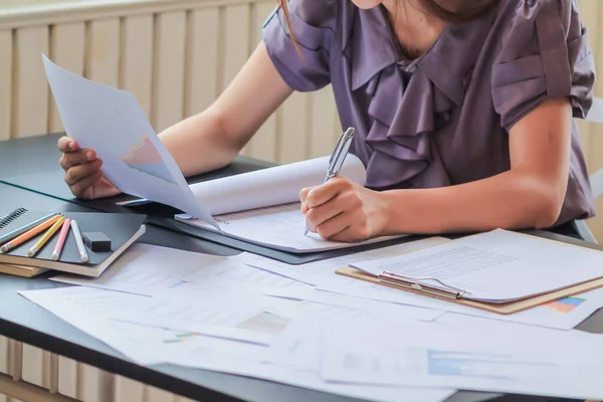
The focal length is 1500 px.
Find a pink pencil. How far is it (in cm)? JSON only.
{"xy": [61, 239], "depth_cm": 163.7}
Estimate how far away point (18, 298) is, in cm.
152.0
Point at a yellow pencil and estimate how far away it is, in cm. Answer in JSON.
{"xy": [45, 237], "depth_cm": 164.3}
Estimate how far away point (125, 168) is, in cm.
184.2
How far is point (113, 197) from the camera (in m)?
1.920
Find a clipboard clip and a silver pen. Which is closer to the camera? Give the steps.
Clipboard clip: pixel (421, 284), depth: about 156.5 cm
Silver pen: pixel (338, 158), depth: about 178.7 cm
Comparison: 156.5 < 178.7
Answer: clipboard clip
